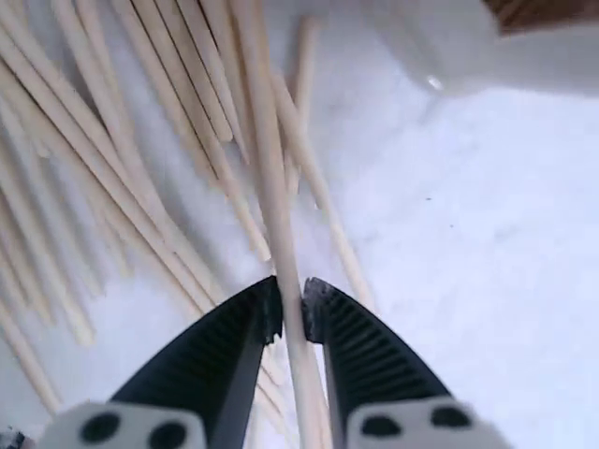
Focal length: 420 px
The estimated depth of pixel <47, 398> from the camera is 17.0cm.
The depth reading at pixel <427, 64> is 12.7cm.
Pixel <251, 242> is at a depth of 14.4cm.
